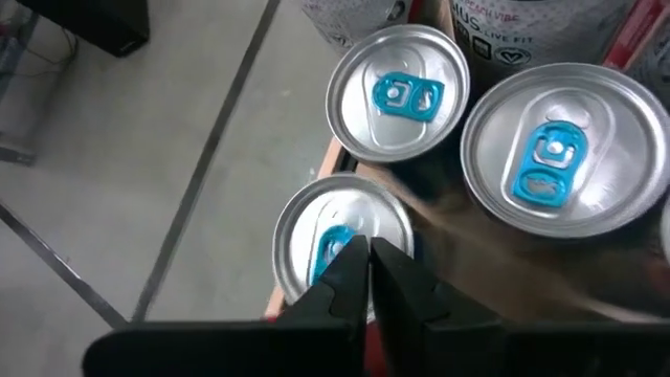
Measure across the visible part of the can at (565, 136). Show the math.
Physical size ≈ 5.0 cm
Endpoints: (565, 63), (565, 238)
Apparent size = 238 - 63 = 175 px
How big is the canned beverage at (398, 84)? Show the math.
Physical size ≈ 5.0 cm
Endpoints: (385, 165), (409, 25)
Apparent size = √((409 - 385)² + (165 - 25)²) = 142 px
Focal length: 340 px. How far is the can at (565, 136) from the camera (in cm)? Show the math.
Distance = focal length · physical size / apparent size = 340 · 5.0 / 175 = 9.7 cm
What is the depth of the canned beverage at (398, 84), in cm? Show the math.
Distance = focal length · physical size / apparent size = 340 · 5.0 / 142 = 12.0 cm
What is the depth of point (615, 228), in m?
0.085
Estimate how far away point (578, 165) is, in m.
0.091
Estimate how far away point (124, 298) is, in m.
1.582
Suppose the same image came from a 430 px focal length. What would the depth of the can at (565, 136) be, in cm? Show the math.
Distance = focal length · physical size / apparent size = 430 · 5.0 / 175 = 12.3 cm
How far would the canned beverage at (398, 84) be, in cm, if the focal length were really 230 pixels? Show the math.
Distance = focal length · physical size / apparent size = 230 · 5.0 / 142 = 8.1 cm
